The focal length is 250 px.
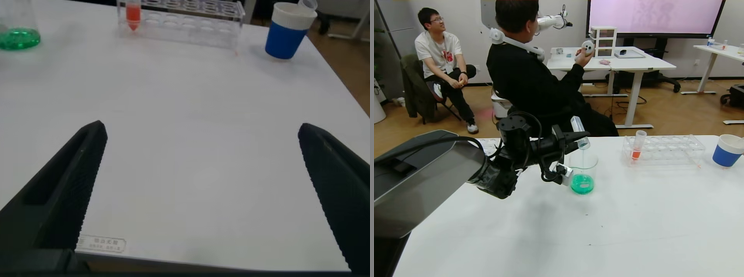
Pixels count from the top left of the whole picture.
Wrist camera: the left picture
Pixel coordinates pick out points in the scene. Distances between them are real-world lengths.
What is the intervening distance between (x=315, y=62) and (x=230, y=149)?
0.341 meters

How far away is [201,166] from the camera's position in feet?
0.947

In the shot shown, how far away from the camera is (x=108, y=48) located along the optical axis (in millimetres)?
463

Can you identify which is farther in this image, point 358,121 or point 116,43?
point 116,43

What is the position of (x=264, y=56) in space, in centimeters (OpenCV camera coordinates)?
(16.3, -16.7, 51.2)

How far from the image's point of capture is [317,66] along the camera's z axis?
1.667 feet

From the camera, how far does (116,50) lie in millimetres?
459

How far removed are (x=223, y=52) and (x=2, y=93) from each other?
1.256 feet

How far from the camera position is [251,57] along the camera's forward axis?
503 millimetres

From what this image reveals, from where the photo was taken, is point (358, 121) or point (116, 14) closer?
point (358, 121)

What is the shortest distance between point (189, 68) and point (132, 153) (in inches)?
8.67

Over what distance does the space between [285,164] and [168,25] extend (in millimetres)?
382

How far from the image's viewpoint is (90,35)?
0.493 m

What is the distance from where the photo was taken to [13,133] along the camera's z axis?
28.9 centimetres

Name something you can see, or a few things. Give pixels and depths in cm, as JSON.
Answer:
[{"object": "small white label", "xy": [102, 244], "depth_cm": 21.3}]

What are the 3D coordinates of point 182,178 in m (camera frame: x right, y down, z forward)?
(-0.002, 0.043, 0.273)

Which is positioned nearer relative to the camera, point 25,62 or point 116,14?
point 25,62

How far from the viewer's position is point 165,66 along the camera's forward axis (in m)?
0.441
